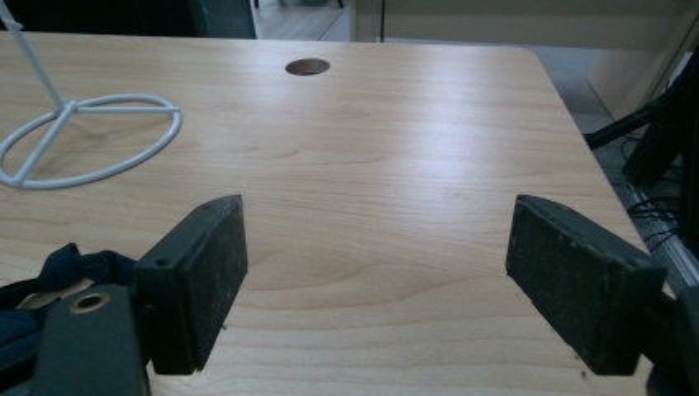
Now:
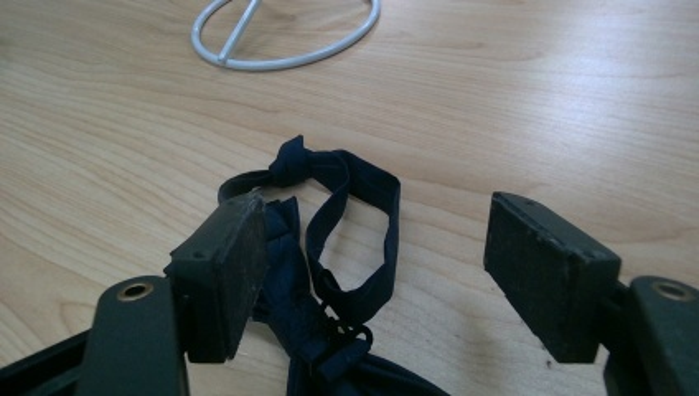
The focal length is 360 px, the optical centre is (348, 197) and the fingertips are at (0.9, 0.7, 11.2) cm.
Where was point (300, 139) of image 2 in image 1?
[71, 246]
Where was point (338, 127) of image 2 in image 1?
[123, 230]
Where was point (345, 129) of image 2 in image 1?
[129, 231]
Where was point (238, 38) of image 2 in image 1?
[37, 160]
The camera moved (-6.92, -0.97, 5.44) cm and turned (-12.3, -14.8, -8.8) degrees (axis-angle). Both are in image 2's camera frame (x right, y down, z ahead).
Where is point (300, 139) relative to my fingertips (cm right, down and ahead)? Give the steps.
Same point in image 1: (71, 246)
Lens distortion: small
Corrected for the turn = (71, 246) rotated by (12.3, 14.8, 8.8) degrees = (198, 136)
Parallax in x = 198 - 300 = -102 px
Pixels from centre = 198 - 348 = -150 px
Depth = (focal length × move right - pixels from centre × move ahead) / parallax = (360 × (-6.92) - (-150) × 5.44) / (-102) = (-2491.2 - (-816)) / (-102) = -1675.2 / (-102) = 16.4 cm
Right of the camera = (x - centre x) × depth / focal length = (300 - 348) × 16.4 / 360 = -2.2 cm
Down from the camera = (y - centre y) × depth / focal length = (139 - 197) × 16.4 / 360 = -2.6 cm
From the fingertips = (right, down, depth) - fingertips = (-2.2, -2.6, 16.4) - (0.9, 0.7, 11.2) = (-3.1, -3.3, 5.2) cm
Would closing now pinch that exact spot? no
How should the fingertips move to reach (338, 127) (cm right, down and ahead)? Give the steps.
Same point in image 1: (123, 230)
Lens distortion: small
Corrected for the turn = (123, 230) rotated by (12.3, 14.8, 8.8) degrees = (238, 128)
Parallax in x = 238 - 338 = -100 px
Pixels from centre = 238 - 348 = -110 px
Depth = (focal length × move right - pixels from centre × move ahead) / parallax = (360 × (-6.92) - (-110) × 5.44) / (-100) = (-2491.2 - (-598.4)) / (-100) = -1892.8 / (-100) = 18.9 cm
Right of the camera = (x - centre x) × depth / focal length = (338 - 348) × 18.9 / 360 = -0.5 cm
Down from the camera = (y - centre y) × depth / focal length = (127 - 197) × 18.9 / 360 = -3.7 cm
From the fingertips = (right, down, depth) - fingertips = (-0.5, -3.7, 18.9) - (0.9, 0.7, 11.2) = (-1.4, -4.4, 7.7) cm
Would closing now pinch that exact spot? no
